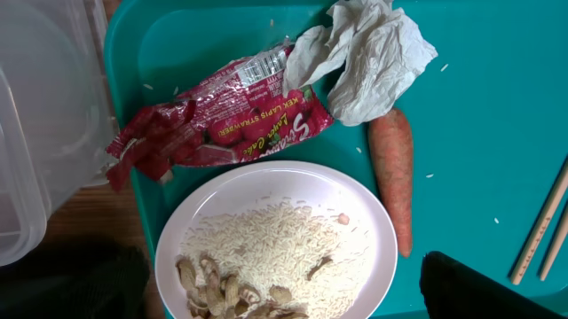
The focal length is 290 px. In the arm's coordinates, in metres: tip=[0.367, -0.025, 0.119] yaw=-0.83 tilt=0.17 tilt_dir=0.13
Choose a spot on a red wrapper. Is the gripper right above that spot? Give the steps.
Red wrapper: at (229, 122)
Spot straight below the gripper: (268, 164)
Offset right in the image ≈ -0.024 m
Offset up in the image ≈ 0.027 m
Image right, in the arm's axes = (cos(yaw), sin(yaw)) = (cos(-0.83), sin(-0.83)) = (0.675, -0.738)
Image up, in the arm's axes = (-sin(yaw), cos(yaw)) = (0.738, 0.675)
Move = offset right × image right + offset up × image up = -0.024 × (0.675, -0.738) + 0.027 × (0.738, 0.675) = (0.004, 0.036) m
Goal = tip + move = (0.367, -0.025) + (0.004, 0.036) = (0.371, 0.011) m
Distance to move = √(0.004² + 0.036²) = 0.036 m
Lined up (within 0.02 m)? 0.036 ≥ 0.02, so no
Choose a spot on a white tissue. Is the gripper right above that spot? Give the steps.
White tissue: at (374, 39)
Spot straight below the gripper: (268, 164)
Offset right in the image ≈ 0.050 m
Offset up in the image ≈ 0.074 m
Image right, in the arm's axes = (cos(yaw), sin(yaw)) = (cos(-0.83), sin(-0.83)) = (0.675, -0.738)
Image up, in the arm's axes = (-sin(yaw), cos(yaw)) = (0.738, 0.675)
Move = offset right × image right + offset up × image up = 0.050 × (0.675, -0.738) + 0.074 × (0.738, 0.675) = (0.088, 0.013) m
Goal = tip + move = (0.367, -0.025) + (0.088, 0.013) = (0.455, -0.012) m
Distance to move = √(0.088² + 0.013²) = 0.089 m
Lined up (within 0.02 m)? 0.089 ≥ 0.02, so no
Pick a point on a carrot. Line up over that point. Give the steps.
Carrot: at (389, 128)
Spot straight below the gripper: (268, 164)
Offset right in the image ≈ 0.080 m
Offset up in the image ≈ 0.023 m
Image right, in the arm's axes = (cos(yaw), sin(yaw)) = (cos(-0.83), sin(-0.83)) = (0.675, -0.738)
Image up, in the arm's axes = (-sin(yaw), cos(yaw)) = (0.738, 0.675)
Move = offset right × image right + offset up × image up = 0.080 × (0.675, -0.738) + 0.023 × (0.738, 0.675) = (0.071, -0.044) m
Goal = tip + move = (0.367, -0.025) + (0.071, -0.044) = (0.438, -0.069) m
Distance to move = √(0.071² + (-0.044)²) = 0.084 m
Lined up before the move (within 0.02 m)? 0.084 ≥ 0.02, so no
